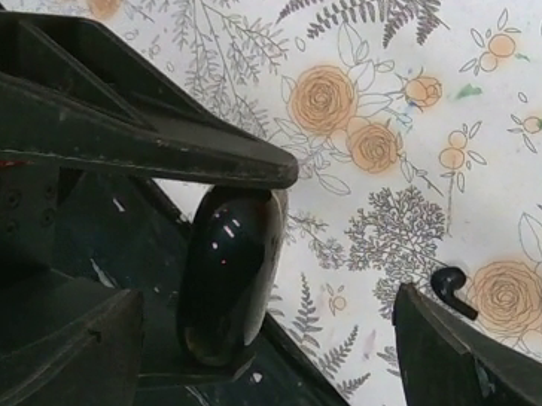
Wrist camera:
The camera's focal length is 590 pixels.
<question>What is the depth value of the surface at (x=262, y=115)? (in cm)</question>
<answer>35.3 cm</answer>
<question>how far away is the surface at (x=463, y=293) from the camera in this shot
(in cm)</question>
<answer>30.6 cm</answer>
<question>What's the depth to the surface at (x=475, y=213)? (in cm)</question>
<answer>30.3 cm</answer>
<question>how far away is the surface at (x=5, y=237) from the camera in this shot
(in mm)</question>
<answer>175 mm</answer>
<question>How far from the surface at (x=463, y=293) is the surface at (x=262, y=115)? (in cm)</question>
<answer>15.4 cm</answer>
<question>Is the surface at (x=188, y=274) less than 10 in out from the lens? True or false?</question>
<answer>true</answer>
